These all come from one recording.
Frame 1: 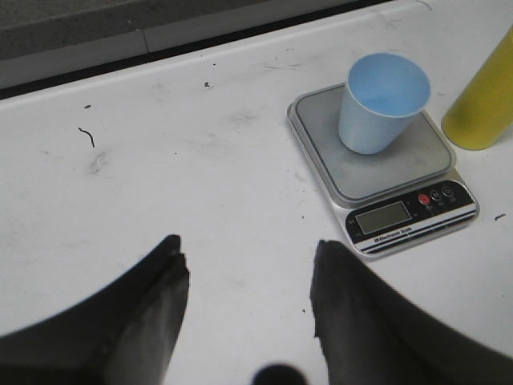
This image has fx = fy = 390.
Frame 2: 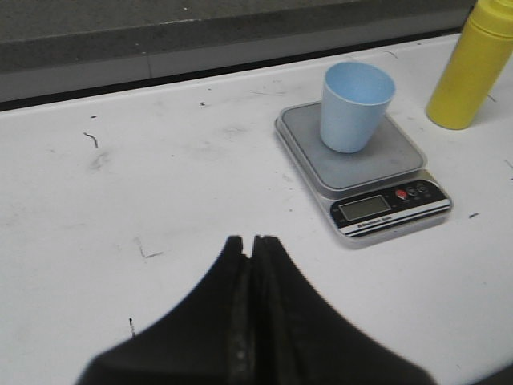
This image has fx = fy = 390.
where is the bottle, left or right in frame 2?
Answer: right
